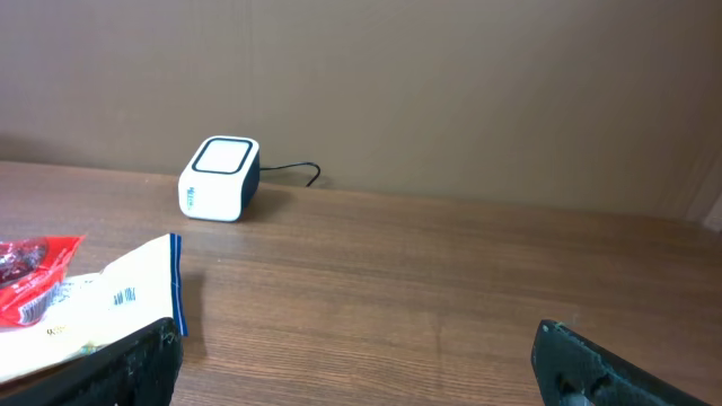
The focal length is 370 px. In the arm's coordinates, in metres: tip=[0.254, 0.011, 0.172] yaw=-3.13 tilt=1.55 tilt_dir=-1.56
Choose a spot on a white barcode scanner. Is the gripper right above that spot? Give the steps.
White barcode scanner: pixel (220, 178)
Spot straight below the gripper: below the picture
Error right in the picture ≈ -0.181 m
Error up in the picture ≈ 0.387 m
Picture right, in the arm's axes = (cos(yaw), sin(yaw)) = (cos(-3.13), sin(-3.13)) = (-1.000, -0.012)
Picture up, in the arm's axes = (-sin(yaw), cos(yaw)) = (0.012, -1.000)
Move = error right × picture right + error up × picture up = -0.181 × (-1.000, -0.012) + 0.387 × (0.012, -1.000) = (0.186, -0.385) m
Goal = tip + move = (0.254, 0.011) + (0.186, -0.385) = (0.440, -0.374) m
Length of the move = √(0.186² + (-0.385)²) = 0.428 m
Lined up (within 0.02 m)? 0.428 ≥ 0.02, so no
